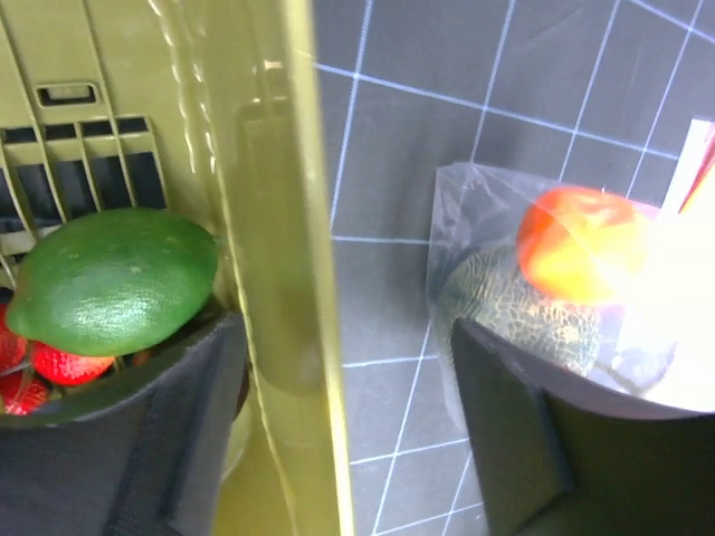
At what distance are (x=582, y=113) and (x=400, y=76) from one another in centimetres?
18.3

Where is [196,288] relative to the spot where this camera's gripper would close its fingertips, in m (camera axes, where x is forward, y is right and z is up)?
(0.056, -0.073, 0.010)

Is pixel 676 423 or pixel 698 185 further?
pixel 698 185

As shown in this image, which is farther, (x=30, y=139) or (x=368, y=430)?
(x=368, y=430)

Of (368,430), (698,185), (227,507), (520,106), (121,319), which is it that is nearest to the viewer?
(121,319)

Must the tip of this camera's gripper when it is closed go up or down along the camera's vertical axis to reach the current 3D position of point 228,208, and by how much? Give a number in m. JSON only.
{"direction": "up", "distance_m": 0.053}

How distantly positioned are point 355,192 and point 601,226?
0.510 ft

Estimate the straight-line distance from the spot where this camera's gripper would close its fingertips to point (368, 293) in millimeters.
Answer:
196

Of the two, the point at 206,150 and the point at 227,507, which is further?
the point at 227,507

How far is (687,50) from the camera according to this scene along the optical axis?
0.401m

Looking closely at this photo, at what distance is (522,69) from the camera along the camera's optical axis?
1.087 feet

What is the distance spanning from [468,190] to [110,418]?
12.74 inches

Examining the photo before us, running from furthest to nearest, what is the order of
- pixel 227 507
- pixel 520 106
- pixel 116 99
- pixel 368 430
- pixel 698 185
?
pixel 698 185, pixel 368 430, pixel 520 106, pixel 227 507, pixel 116 99

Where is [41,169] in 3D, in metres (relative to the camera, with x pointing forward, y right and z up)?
(0.212, -0.155, 0.050)

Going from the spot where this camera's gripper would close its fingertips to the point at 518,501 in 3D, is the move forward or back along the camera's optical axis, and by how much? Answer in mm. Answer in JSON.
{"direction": "back", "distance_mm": 58}

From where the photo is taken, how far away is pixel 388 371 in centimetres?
38.4

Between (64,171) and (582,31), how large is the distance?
1.230ft

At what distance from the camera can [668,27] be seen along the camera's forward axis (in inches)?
14.99

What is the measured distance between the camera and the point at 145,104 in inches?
8.58

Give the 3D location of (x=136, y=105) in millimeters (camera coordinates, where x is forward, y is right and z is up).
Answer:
(216, -110, 82)

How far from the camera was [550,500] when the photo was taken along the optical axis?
3.06 inches

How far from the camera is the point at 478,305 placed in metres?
0.295

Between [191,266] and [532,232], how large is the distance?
0.191 m

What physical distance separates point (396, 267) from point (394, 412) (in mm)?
147

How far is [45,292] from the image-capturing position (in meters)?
0.176

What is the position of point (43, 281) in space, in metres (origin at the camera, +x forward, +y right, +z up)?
(0.176, -0.128, -0.005)

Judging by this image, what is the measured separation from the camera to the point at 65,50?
197 millimetres
